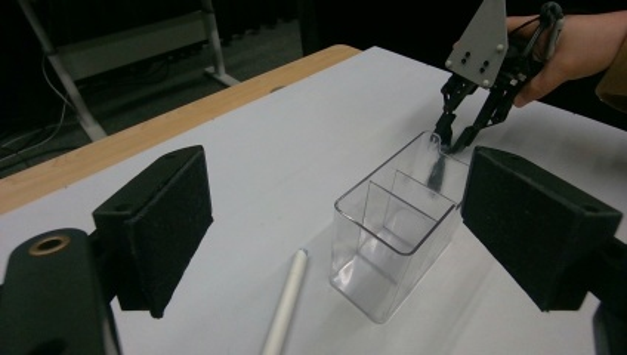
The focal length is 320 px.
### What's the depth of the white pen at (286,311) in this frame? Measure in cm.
26.2

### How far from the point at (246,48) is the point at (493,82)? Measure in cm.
236.5

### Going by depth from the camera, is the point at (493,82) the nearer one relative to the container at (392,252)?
no

